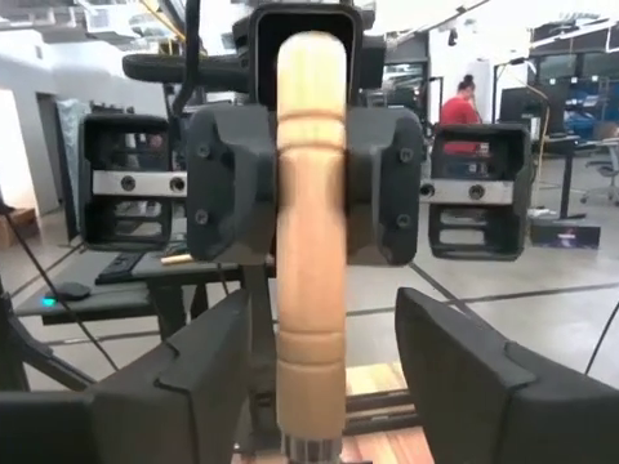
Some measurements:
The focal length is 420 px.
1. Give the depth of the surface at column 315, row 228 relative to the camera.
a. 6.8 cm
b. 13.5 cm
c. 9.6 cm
c.
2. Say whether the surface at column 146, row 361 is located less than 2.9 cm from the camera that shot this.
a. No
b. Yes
a.
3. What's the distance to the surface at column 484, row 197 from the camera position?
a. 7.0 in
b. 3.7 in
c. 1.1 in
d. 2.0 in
a.
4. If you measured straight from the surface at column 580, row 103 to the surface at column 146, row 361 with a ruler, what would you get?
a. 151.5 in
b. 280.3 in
b.
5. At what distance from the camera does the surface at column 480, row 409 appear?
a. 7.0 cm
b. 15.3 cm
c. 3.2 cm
a.
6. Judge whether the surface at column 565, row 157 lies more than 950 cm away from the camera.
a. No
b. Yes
a.
